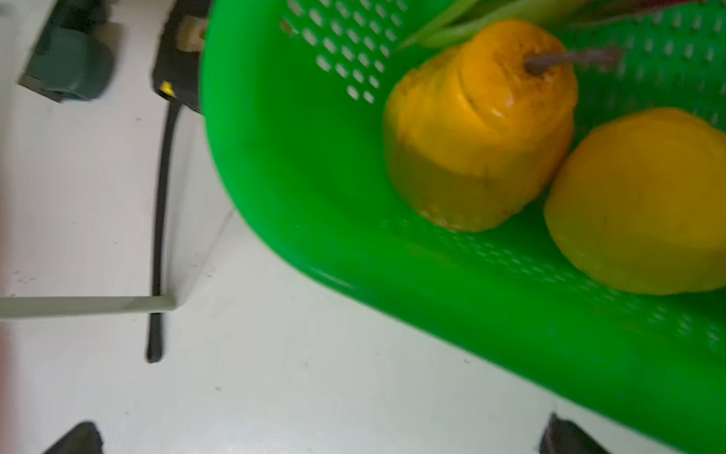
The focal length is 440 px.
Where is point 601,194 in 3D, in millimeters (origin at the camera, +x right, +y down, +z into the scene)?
(71, -10, 140)

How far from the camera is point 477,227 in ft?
0.518

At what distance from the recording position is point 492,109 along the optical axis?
13.1 centimetres

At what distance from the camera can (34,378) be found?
25.4cm

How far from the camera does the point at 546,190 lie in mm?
178

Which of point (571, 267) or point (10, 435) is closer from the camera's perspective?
point (571, 267)

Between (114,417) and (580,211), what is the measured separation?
24.5 cm

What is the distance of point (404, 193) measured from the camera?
0.158 m

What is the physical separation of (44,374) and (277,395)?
0.502 feet

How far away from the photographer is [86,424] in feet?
0.299

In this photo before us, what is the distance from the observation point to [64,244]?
0.860 ft

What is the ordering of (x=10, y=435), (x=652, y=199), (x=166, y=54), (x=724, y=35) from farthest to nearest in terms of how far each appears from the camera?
(x=10, y=435) → (x=166, y=54) → (x=724, y=35) → (x=652, y=199)

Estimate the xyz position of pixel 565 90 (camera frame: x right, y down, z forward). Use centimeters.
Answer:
(6.0, -3.9, 13.6)

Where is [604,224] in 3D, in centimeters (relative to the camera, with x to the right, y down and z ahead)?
(7.1, -0.2, 14.0)

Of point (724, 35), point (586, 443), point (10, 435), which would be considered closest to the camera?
point (586, 443)

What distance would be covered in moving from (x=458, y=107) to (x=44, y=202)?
0.904 feet

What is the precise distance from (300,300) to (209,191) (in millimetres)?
79

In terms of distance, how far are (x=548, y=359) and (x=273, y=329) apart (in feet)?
0.480

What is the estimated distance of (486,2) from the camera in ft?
0.566

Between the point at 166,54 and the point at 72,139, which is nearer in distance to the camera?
the point at 166,54

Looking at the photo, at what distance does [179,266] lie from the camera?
238 millimetres

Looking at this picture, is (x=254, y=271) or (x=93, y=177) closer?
(x=254, y=271)
